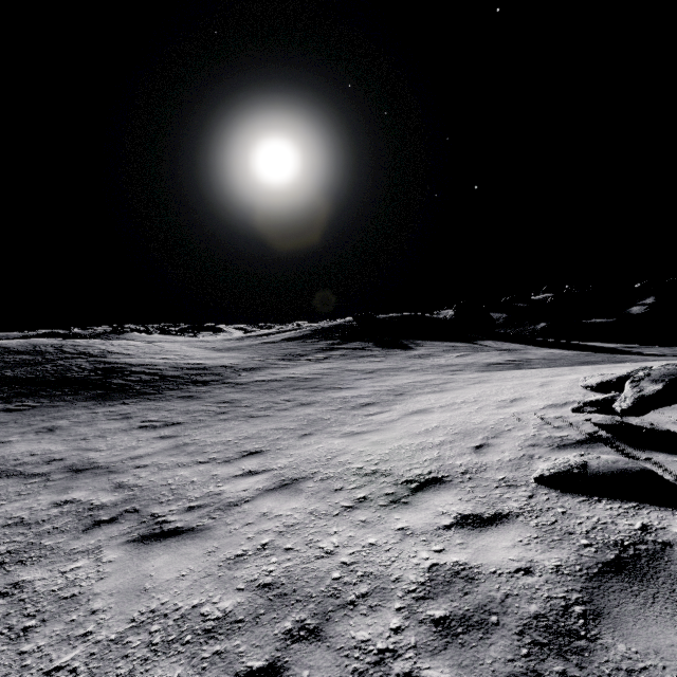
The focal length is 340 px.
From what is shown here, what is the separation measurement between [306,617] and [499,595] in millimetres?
1492

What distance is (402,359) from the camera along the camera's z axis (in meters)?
19.9

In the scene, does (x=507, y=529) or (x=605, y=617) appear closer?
(x=605, y=617)

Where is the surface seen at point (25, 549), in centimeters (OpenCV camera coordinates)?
(-424, 286, 459)

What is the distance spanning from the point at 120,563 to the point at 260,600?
84.8 inches

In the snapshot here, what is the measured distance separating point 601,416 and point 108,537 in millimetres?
7619

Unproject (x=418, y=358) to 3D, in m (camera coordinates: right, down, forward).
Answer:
(4.70, 1.15, 19.91)

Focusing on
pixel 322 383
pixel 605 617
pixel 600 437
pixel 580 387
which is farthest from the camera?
pixel 322 383

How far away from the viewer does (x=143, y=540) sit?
4.42m

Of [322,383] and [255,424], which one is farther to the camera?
[322,383]

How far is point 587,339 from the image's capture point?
5906 cm

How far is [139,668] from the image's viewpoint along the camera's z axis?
2549mm

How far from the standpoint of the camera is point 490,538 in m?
3.12

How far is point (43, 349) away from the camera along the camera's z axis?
22719mm

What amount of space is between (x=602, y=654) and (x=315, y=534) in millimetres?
2540

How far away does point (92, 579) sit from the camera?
3.72 m

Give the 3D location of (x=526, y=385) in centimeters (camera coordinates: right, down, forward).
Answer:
(481, 121, 868)

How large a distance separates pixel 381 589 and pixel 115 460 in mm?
7267

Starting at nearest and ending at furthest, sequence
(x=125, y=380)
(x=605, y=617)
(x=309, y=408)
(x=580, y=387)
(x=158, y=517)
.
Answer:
(x=605, y=617) < (x=158, y=517) < (x=580, y=387) < (x=309, y=408) < (x=125, y=380)

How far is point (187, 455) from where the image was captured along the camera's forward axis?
24.7ft

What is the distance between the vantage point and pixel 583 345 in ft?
80.5

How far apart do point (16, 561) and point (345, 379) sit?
11.8 m

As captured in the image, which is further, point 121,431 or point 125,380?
point 125,380
